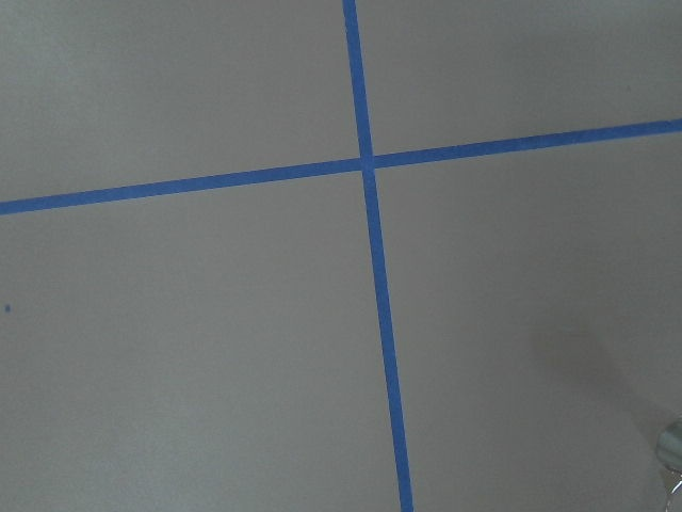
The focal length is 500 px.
depth from camera for point (274,137)
Use inches.
15.2
depth from camera for point (95,270)
Use inches.
15.6
depth from camera for point (647,353)
Use inches.
15.2
depth from camera for point (644,124)
Use inches.
14.9
depth from camera for point (448,220)
Use inches.
15.2
